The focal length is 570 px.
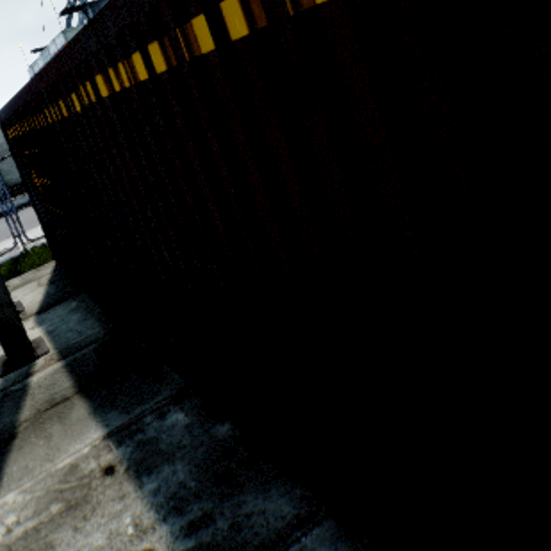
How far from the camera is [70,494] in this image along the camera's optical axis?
420 centimetres

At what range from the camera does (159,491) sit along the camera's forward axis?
3.98m

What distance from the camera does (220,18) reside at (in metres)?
2.23

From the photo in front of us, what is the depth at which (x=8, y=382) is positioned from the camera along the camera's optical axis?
6.24 meters

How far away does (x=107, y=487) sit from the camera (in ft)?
13.6

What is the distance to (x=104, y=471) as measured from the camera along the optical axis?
4328mm

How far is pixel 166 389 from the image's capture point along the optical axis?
5113 millimetres

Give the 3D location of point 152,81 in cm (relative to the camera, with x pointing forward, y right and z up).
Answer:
(308, -71, 112)

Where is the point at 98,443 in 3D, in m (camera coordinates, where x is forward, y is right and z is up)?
(4.67, -1.42, -1.27)

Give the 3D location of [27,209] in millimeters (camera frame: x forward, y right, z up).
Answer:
(20949, -9628, 2552)

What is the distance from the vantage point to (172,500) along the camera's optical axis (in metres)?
3.87

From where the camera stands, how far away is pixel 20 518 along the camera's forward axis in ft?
13.5

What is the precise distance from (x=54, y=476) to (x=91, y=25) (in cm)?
330
